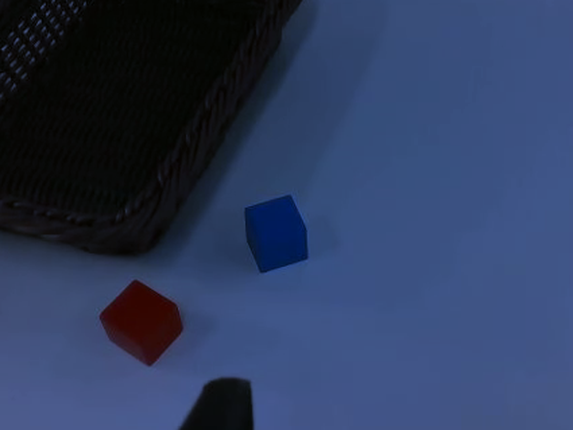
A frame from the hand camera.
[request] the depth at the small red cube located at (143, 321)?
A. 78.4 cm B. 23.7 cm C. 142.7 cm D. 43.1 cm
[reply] D
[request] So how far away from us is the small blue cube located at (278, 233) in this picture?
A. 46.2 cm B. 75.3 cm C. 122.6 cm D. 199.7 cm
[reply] A
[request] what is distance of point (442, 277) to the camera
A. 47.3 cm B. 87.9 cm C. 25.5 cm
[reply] A
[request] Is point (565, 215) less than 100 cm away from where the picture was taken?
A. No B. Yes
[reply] B
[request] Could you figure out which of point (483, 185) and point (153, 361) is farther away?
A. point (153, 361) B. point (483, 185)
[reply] B
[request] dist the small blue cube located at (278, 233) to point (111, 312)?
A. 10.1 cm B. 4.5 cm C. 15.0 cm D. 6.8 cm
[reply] A
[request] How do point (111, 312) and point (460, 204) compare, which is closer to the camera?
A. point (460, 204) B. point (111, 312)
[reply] B
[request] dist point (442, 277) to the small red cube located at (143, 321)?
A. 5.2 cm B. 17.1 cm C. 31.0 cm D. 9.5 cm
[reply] B
